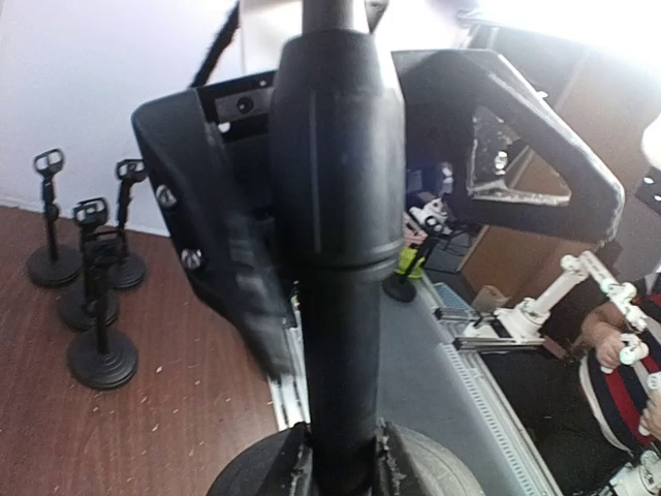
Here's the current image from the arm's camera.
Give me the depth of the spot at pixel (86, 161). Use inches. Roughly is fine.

The distance between the lens and the spot at pixel (86, 161) is 25 inches.

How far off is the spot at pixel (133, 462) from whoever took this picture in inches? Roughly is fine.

The z-distance from the camera to the spot at pixel (133, 462) is 13 inches.

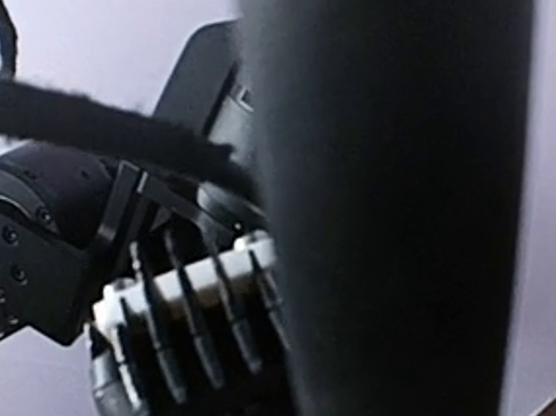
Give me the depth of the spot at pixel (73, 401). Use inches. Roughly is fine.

The distance between the lens and the spot at pixel (73, 401) is 23 inches.

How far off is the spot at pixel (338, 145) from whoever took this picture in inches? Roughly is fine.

The z-distance from the camera to the spot at pixel (338, 145) is 1 inch.

